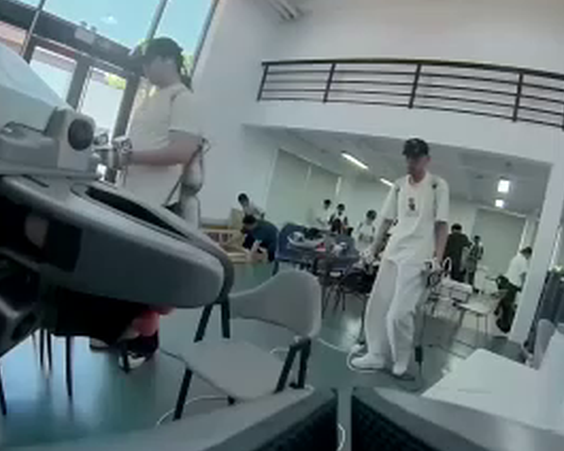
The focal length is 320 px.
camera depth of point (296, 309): 1.45 metres.
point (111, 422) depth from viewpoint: 1.35 metres.
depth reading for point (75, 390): 1.51 metres.
